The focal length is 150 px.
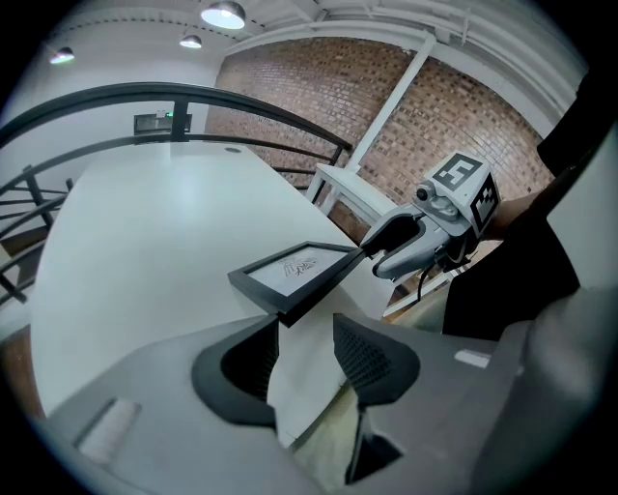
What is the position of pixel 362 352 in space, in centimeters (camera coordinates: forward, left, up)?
(6.6, -2.9, -5.8)

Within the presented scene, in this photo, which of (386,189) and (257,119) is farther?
(257,119)

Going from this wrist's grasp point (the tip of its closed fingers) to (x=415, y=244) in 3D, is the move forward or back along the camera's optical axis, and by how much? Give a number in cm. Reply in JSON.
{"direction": "forward", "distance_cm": 2.9}

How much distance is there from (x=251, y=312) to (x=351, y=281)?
0.609ft

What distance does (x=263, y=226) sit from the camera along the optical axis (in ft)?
0.88

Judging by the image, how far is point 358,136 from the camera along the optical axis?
137.1cm

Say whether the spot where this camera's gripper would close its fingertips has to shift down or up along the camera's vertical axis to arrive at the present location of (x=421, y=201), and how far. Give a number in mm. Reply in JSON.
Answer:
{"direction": "up", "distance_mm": 111}

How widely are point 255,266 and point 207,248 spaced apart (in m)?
0.08

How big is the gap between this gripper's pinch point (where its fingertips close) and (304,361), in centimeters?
8.9

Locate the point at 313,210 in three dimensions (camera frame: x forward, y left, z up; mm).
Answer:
(396, -12, 97)

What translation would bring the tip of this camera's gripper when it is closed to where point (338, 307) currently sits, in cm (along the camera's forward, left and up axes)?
(10.5, -3.8, -4.4)

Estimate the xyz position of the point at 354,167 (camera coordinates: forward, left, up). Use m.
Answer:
(1.279, -0.442, 0.750)

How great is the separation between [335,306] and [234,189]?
0.33 m

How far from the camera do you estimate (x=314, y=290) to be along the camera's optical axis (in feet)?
0.39

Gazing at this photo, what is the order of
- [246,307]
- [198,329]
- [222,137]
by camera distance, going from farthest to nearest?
[222,137] > [246,307] > [198,329]

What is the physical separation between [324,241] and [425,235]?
20.4 cm

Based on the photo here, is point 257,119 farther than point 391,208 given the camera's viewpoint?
Yes

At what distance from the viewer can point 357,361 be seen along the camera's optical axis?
69 mm

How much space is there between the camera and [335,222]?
1.91 metres

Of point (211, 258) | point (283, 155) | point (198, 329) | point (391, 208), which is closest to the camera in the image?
point (198, 329)

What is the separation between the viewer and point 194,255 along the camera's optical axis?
0.563 ft

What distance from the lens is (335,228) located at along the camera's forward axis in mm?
377

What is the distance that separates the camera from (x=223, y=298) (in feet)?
0.51

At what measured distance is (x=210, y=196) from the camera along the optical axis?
10.30 inches

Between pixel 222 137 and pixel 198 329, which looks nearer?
pixel 198 329

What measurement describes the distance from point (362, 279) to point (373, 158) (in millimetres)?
1592

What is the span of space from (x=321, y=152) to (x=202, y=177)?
181.2 centimetres
